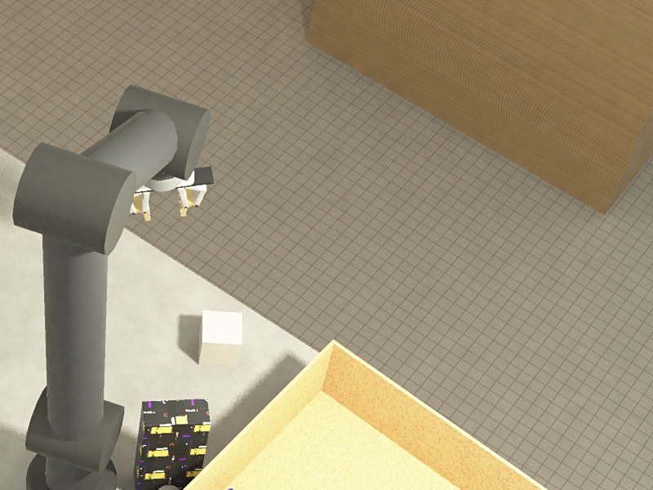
What depth does the camera see the cube at pixel x=219, y=339 at?
[A] 0.5 metres
[B] 5.1 metres
[C] 1.1 metres
[D] 2.4 metres
D
I'd like to know the distance between the spot at x=415, y=419 and the box at pixel x=171, y=443.
[A] 0.7 metres
[B] 0.4 metres
[C] 1.5 metres
[D] 3.1 metres
B
Is the separation between the spot at x=233, y=225 and the camera under 6 metres?
[A] No
[B] Yes
B
